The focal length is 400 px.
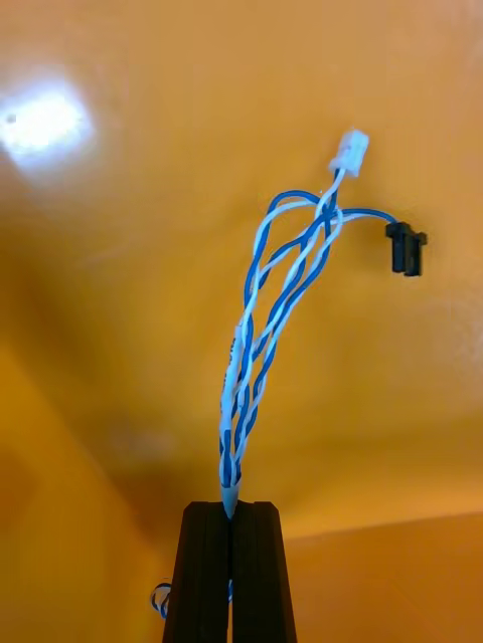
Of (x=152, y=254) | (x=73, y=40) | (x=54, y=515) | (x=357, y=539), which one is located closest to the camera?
(x=73, y=40)

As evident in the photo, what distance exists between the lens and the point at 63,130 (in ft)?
0.310

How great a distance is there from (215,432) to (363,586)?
2.98 inches

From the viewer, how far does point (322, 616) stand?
135 mm

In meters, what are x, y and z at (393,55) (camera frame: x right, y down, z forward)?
(0.033, -0.054, 0.080)

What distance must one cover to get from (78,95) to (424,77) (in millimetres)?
76

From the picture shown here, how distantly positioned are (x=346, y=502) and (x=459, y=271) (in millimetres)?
95

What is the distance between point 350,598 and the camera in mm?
137

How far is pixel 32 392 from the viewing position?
0.130 meters

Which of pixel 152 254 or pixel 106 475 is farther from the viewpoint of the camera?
pixel 106 475

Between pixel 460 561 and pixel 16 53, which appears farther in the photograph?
pixel 460 561

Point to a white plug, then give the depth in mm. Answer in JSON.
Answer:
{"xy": [350, 152], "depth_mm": 87}

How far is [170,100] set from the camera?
89mm

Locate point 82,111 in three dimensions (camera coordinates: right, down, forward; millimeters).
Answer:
(-35, -49, 92)

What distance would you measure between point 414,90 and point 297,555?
0.159 m

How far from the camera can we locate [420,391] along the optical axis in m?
0.120

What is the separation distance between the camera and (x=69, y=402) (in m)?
0.136

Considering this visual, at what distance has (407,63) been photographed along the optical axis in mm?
81

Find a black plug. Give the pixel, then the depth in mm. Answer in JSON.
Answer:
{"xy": [408, 247], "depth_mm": 94}
